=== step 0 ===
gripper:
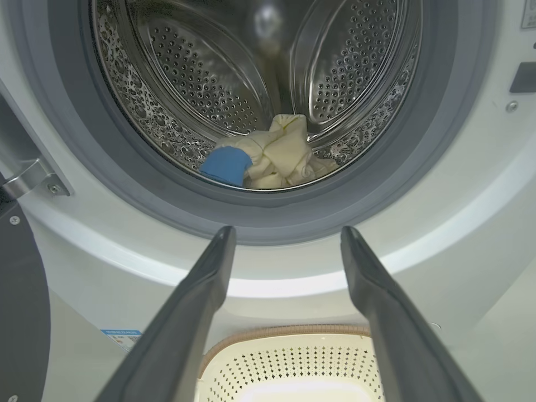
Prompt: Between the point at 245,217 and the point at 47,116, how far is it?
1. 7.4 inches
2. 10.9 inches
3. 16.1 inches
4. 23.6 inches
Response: 1

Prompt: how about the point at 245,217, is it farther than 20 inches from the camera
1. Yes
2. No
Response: 2

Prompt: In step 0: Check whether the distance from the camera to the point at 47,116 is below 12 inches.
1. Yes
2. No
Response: 1

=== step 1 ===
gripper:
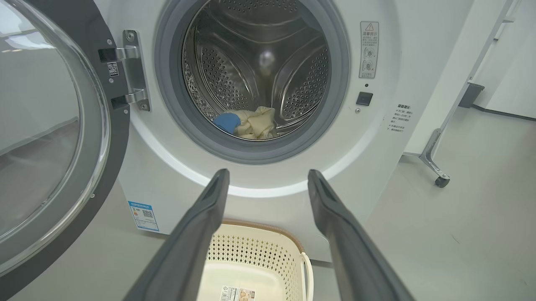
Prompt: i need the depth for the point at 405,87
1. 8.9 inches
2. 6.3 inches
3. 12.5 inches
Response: 3

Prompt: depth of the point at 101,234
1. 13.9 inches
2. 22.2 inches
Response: 2

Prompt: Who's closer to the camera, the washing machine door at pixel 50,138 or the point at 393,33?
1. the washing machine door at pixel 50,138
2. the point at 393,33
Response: 1

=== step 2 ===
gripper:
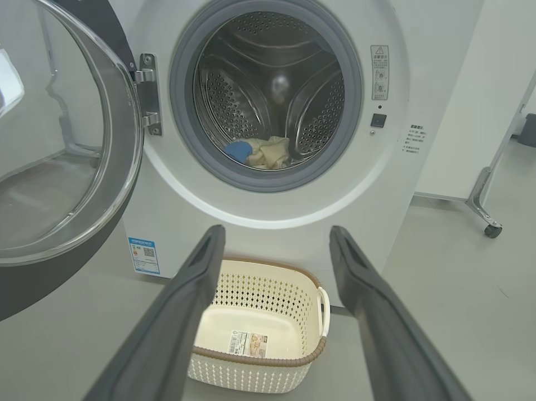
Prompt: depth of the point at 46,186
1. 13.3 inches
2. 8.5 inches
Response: 1

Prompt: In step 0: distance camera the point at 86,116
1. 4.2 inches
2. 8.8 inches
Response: 2

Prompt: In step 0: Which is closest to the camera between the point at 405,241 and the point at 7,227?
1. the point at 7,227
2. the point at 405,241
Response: 1

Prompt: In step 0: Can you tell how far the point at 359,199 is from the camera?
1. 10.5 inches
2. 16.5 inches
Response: 1

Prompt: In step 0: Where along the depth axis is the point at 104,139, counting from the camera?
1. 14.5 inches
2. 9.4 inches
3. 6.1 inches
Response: 2

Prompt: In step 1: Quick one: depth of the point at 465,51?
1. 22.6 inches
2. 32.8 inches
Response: 2

